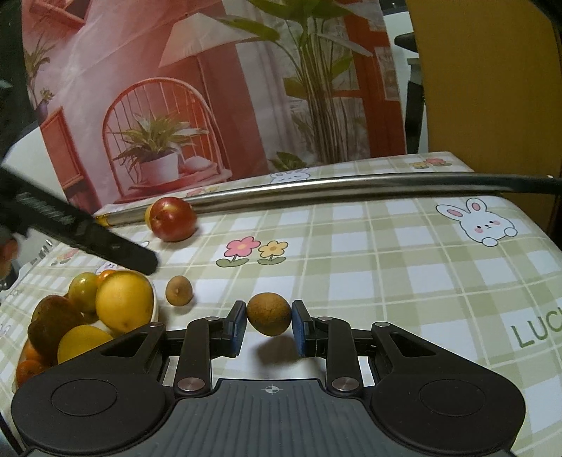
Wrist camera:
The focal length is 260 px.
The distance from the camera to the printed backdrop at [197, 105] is 25.5 inches.
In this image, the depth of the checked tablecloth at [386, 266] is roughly 8.8 inches.
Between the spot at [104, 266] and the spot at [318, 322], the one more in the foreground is the spot at [318, 322].
